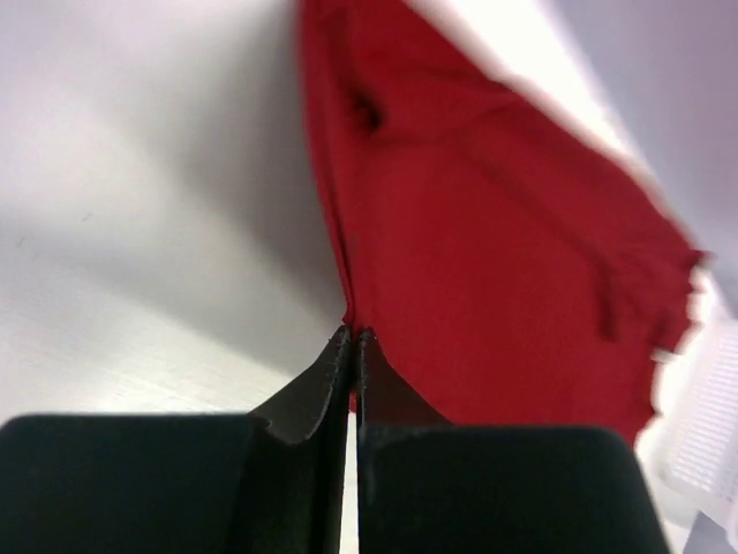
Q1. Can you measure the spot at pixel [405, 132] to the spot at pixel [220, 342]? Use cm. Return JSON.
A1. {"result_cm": 19.1}

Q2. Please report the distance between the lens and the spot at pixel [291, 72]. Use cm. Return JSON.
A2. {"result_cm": 28.5}

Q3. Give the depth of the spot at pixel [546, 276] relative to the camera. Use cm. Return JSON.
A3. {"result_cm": 41.4}

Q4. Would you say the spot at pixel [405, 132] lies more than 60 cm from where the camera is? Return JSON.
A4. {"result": false}

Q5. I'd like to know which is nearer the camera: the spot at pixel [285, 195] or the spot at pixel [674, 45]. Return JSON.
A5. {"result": "spot at pixel [285, 195]"}

